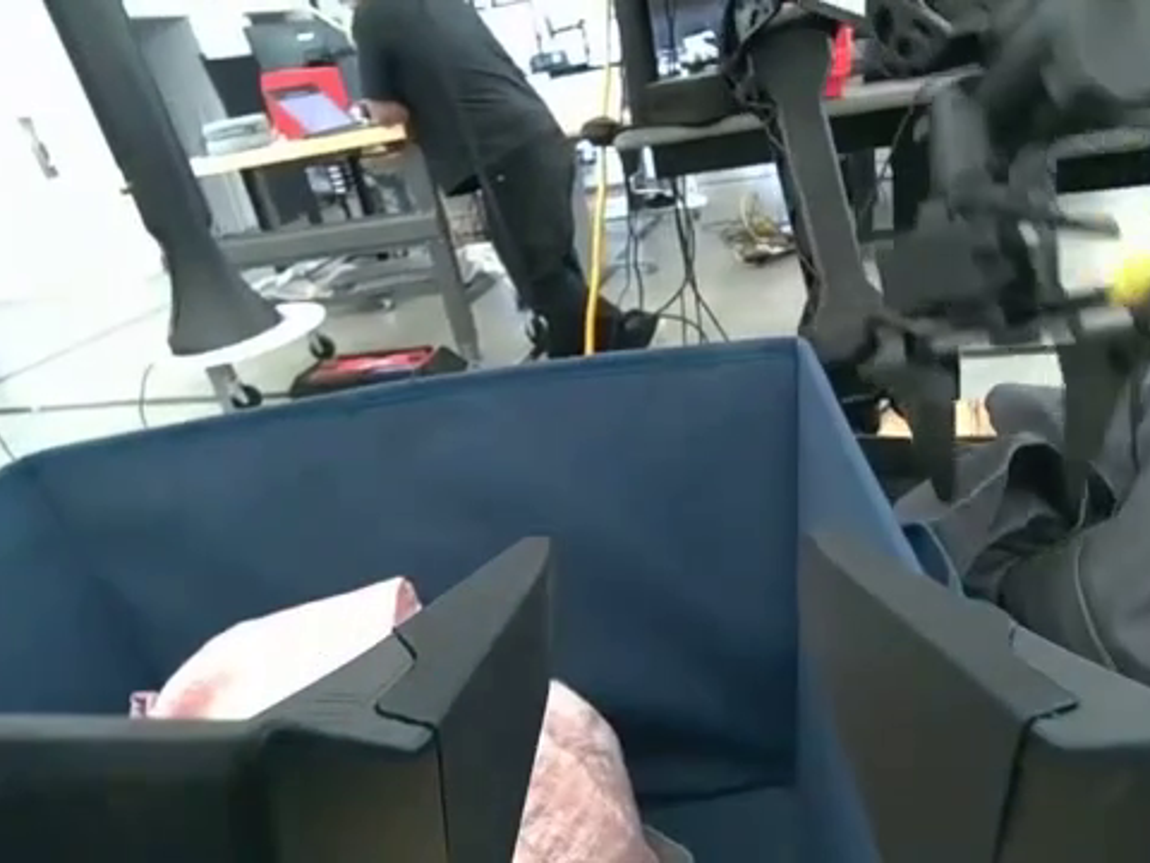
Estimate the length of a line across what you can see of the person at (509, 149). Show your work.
True span ≈ 40.0 cm
Edge pixels: (445, 194), (554, 119)
Apparent span = √((554 - 445)² + (194 - 119)²) = 132 px
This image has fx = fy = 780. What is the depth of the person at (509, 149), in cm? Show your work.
Distance = focal length × true span / apparent span = 780 × 40.0 / 132 = 236.4 cm
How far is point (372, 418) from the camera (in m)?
0.39
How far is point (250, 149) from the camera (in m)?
2.58
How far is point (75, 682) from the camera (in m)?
0.36
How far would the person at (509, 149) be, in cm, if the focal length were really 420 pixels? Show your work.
Distance = focal length × true span / apparent span = 420 × 40.0 / 132 = 127.3 cm
